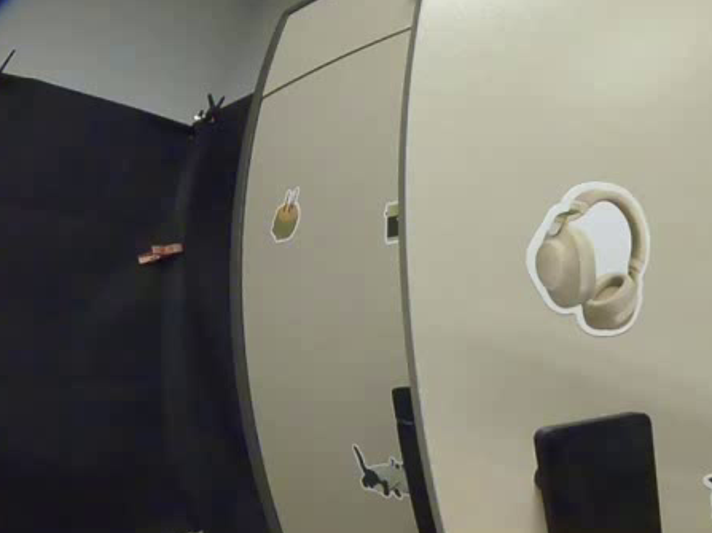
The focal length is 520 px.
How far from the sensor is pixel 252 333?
0.288 meters

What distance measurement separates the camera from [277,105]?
313mm

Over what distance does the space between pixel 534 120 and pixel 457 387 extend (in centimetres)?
9.4

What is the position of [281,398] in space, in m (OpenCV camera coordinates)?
(-0.044, 0.075, 0.271)

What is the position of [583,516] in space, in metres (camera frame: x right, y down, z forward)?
(0.050, 0.069, 0.102)

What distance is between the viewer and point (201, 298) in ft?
3.355

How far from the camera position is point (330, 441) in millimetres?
251

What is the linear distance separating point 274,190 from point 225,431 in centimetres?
78.9

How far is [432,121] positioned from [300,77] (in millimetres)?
196

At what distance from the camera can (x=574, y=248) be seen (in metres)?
0.138

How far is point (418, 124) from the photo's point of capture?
5.76 inches

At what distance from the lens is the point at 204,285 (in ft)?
3.362

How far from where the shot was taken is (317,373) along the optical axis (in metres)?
0.261

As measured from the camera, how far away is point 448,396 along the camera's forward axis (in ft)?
0.414

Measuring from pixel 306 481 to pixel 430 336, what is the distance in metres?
0.171

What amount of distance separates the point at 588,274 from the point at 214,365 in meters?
0.938

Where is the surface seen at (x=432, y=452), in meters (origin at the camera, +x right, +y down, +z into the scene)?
(0.017, 0.053, 0.122)

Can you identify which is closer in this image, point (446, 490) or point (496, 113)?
point (446, 490)

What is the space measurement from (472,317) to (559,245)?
3.5 cm
